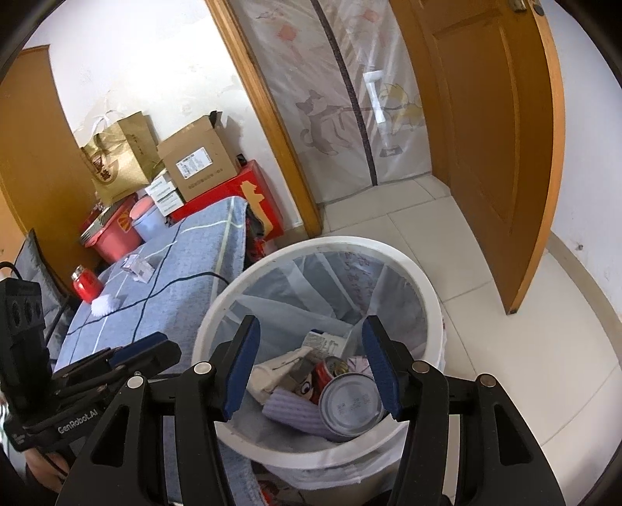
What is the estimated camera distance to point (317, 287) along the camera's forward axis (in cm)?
31.9

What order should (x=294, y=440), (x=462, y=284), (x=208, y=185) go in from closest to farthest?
(x=294, y=440)
(x=462, y=284)
(x=208, y=185)

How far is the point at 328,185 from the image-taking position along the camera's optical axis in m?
1.359

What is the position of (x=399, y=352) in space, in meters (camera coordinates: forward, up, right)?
(0.087, -0.037, 0.036)

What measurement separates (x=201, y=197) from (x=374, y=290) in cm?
80.0

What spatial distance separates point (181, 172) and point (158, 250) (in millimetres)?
438

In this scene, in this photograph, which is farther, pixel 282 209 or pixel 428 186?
pixel 428 186

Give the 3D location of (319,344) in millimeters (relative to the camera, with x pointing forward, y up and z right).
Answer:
(302, -108, 13)

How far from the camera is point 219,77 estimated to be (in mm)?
693

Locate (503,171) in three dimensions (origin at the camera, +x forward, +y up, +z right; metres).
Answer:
(0.475, 0.255, 0.549)

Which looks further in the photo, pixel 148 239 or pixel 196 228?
pixel 148 239

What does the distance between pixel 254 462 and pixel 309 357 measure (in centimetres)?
13.9

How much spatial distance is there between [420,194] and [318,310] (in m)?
1.141

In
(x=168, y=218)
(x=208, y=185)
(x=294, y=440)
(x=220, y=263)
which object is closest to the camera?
(x=294, y=440)

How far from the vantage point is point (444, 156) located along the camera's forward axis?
3.407ft

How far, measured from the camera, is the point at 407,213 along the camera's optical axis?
1115 mm

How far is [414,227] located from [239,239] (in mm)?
870

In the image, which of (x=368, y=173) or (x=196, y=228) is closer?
(x=196, y=228)

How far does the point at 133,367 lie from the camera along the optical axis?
0.376 ft

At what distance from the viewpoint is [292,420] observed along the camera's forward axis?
19.6 cm

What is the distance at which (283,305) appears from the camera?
1.055 feet

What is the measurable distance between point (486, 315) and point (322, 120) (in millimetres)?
1148

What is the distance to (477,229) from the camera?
794mm
